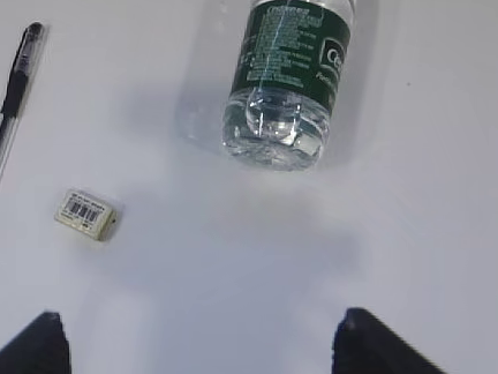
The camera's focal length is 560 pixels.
Measured from the camera, the bottle located at (301, 19) is 31.0 cm away.
In the left-right direction, the bottle located at (301, 19) is displaced from the claw by 6.1 cm right.
In end-effector coordinates, the vertical delta from the gripper's pointing axis to the bottle located at (301, 19) is 3.9 cm up.
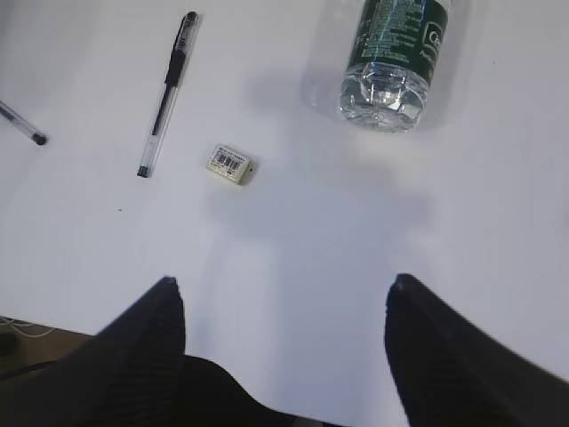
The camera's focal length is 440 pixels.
Measured from the camera, the bottle located at (386, 84) is 28.8 cm away.
In the left-right direction, the bottle located at (386, 84) is displaced from the claw by 7.2 cm right.
In end-effector coordinates, the vertical delta from the gripper's pointing axis to the bottle located at (386, 84) is 2.1 cm up.
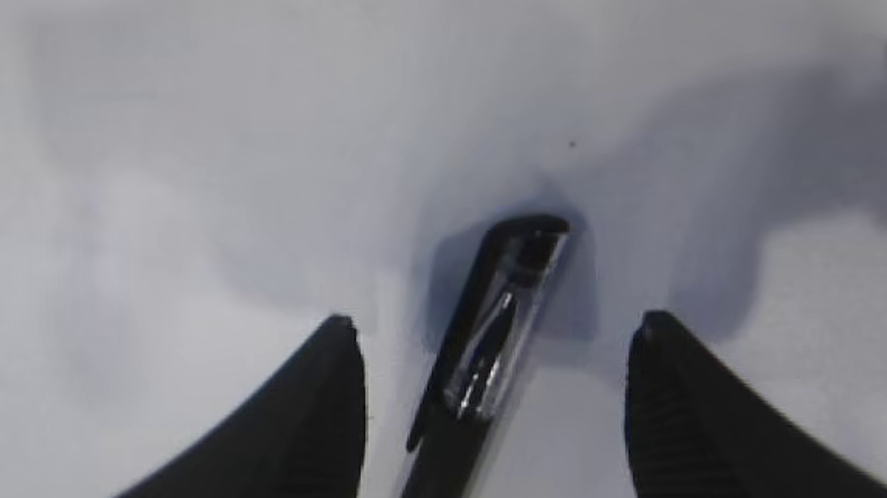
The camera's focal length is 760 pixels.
Measured from the camera, the pen located at (517, 255) is 12.4 cm away.
In the left-right direction, the pen located at (517, 255) is displaced from the claw by 0.5 cm right.
In end-effector coordinates, the vertical delta from the gripper's pointing axis to the pen located at (517, 255) is 1.0 cm up.
